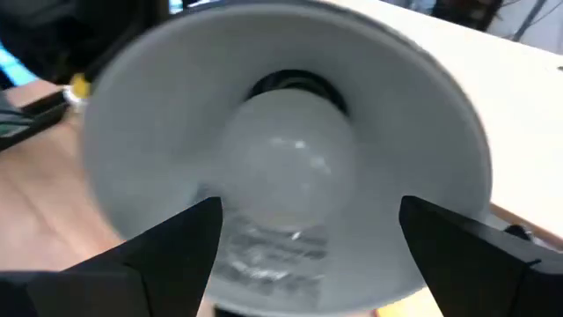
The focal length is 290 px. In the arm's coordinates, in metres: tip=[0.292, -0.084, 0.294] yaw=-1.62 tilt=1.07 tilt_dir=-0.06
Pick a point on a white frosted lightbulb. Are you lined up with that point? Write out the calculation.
White frosted lightbulb: at (281, 172)
Where the gripper would land if lowered straight down: below the picture
Gap right in the picture ≈ -0.012 m
Gap up in the picture ≈ 0.025 m
Picture right, in the arm's axes = (cos(yaw), sin(yaw)) = (cos(-1.62), sin(-1.62)) = (-0.049, -0.999)
Picture up, in the arm's axes = (-sin(yaw), cos(yaw)) = (0.999, -0.049)
Move = gap right · picture right + gap up · picture up = -0.012 · (-0.049, -0.999) + 0.025 · (0.999, -0.049) = (0.026, 0.011) m
New position = tip + move = (0.292, -0.084) + (0.026, 0.011) = (0.318, -0.073) m
Distance to move = √(0.026² + 0.011²) = 0.028 m
Lined up (within 0.02 m)? 0.028 ≥ 0.02, so no
